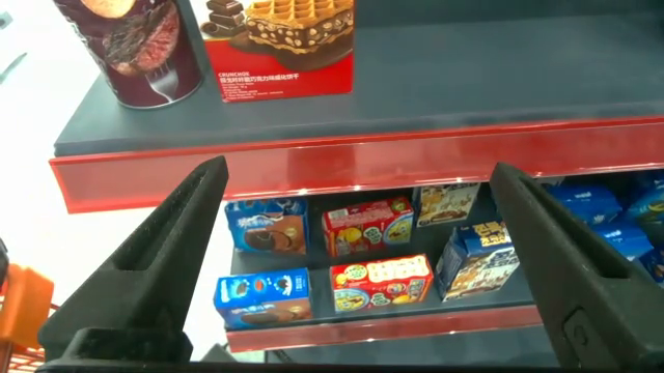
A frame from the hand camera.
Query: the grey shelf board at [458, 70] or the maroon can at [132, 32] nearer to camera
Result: maroon can
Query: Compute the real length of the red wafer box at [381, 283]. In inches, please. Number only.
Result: 4.8
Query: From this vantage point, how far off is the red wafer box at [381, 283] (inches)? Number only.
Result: 16.0
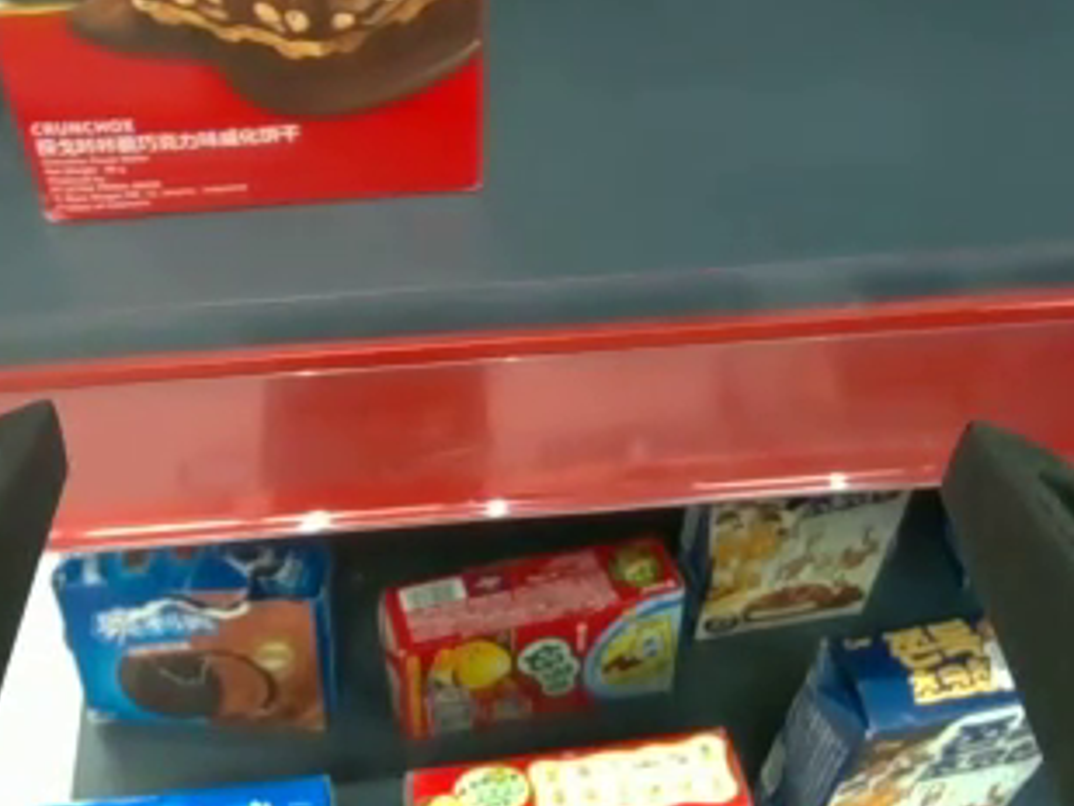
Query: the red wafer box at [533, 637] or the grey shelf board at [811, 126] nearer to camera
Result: grey shelf board
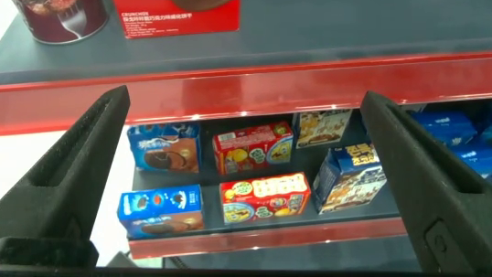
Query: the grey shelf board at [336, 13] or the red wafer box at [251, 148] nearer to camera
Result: grey shelf board
